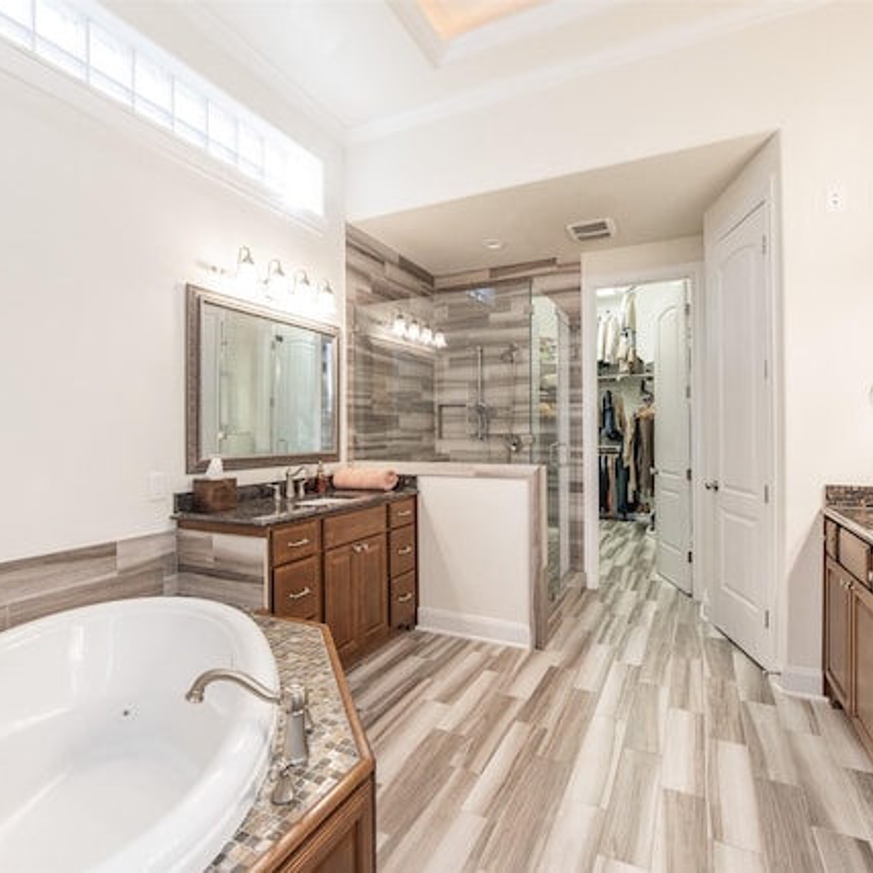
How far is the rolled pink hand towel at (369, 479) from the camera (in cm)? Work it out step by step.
Edge pixels: (332, 478), (398, 479)
Real span ≈ 41.2 cm
Apparent span = √((398 − 332)² + (479 − 478)²) = 66 px
Focal length ≈ 520 px
Distance from the camera = focal length × real span ÷ apparent span = 520 × 41.2 ÷ 66 = 324.6 cm
